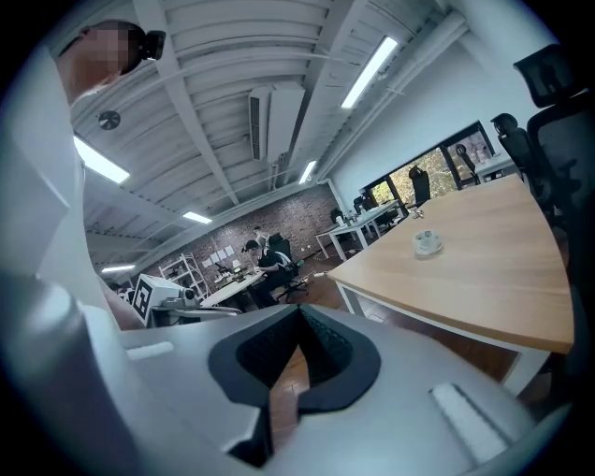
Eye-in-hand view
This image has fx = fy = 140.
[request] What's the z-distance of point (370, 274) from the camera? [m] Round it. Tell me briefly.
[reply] Estimated at 0.5 metres.
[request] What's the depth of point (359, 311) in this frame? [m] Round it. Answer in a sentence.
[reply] It's 0.6 metres away.
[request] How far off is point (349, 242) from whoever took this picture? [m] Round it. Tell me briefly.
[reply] 4.0 metres, roughly.
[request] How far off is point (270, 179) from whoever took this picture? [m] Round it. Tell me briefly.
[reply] Close to 3.7 metres.
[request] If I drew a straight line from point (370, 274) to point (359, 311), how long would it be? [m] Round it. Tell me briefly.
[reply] Close to 0.3 metres.
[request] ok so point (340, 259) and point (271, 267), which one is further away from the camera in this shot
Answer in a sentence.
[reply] It would be point (340, 259).
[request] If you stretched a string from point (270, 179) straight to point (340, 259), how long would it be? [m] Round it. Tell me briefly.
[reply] ~2.7 metres
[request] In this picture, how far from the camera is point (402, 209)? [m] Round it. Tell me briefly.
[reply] Maybe 1.9 metres.
